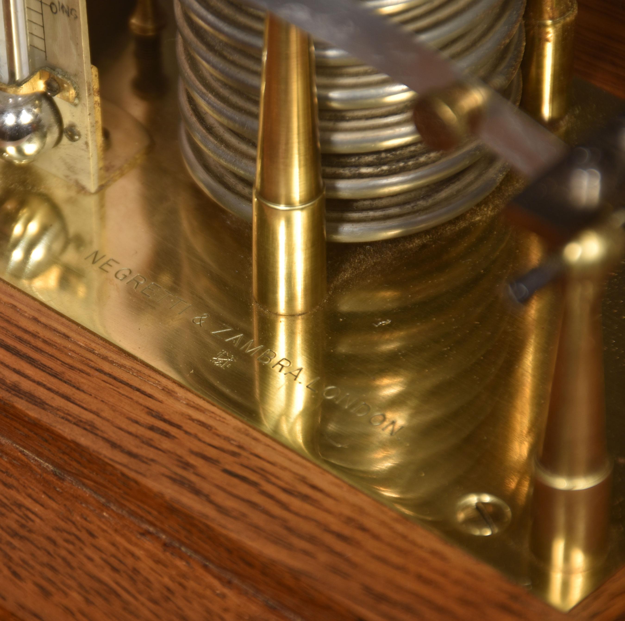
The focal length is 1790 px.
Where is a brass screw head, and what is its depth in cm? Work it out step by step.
Pixel: (450, 116)
Endpoints: (420, 135), (485, 91)
Apparent span = √((485 - 420)² + (135 - 91)²) = 78 px
Physical span ≈ 1.2 cm
Distance from the camera = focal length × physical span / apparent span = 1790 × 1.2 / 78 = 27.5 cm
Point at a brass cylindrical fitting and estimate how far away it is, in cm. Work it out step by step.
Pixel: (287, 177)
Endpoints: (285, 22), (290, 312)
Apparent span = √((290 - 285)² + (312 - 22)²) = 290 px
Physical span ≈ 5.5 cm
Distance from the camera = focal length × physical span / apparent span = 1790 × 5.5 / 290 = 33.9 cm
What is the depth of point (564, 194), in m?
0.28
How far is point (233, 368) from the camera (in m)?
0.36
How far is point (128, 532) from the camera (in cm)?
33.8
